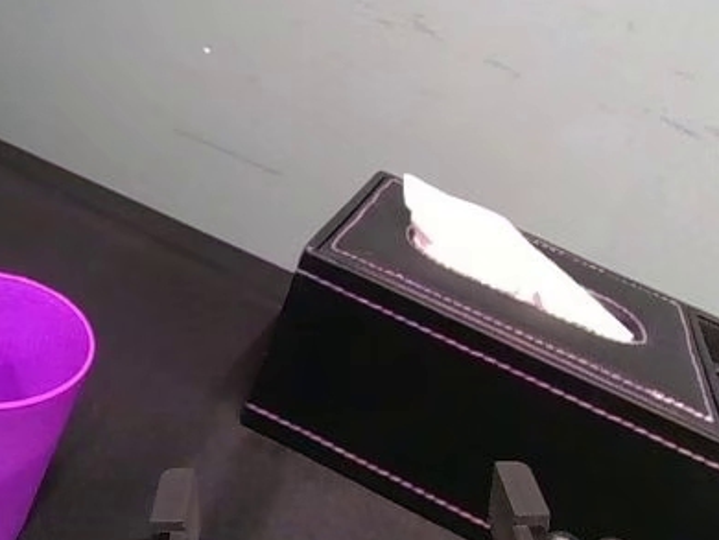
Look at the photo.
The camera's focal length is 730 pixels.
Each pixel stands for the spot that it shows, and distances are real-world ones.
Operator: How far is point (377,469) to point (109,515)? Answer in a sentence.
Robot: The distance of point (377,469) from point (109,515) is about 11.4 cm.
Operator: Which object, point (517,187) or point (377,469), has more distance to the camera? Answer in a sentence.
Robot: Between point (517,187) and point (377,469), the more distant from the lens is point (517,187).
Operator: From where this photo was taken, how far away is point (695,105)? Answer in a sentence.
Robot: The depth of point (695,105) is 60.6 cm.
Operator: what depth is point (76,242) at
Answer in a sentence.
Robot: In camera coordinates, point (76,242) has a depth of 40.6 cm.
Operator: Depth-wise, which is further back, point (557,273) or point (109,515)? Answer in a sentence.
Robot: Of point (557,273) and point (109,515), the one with the larger depth is point (557,273).
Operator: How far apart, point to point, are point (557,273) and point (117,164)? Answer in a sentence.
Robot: Point (117,164) lies at a distance from point (557,273) of about 57.6 cm.
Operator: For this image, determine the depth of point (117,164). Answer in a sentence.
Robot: From the viewpoint of this photo, point (117,164) is 76.8 cm away.
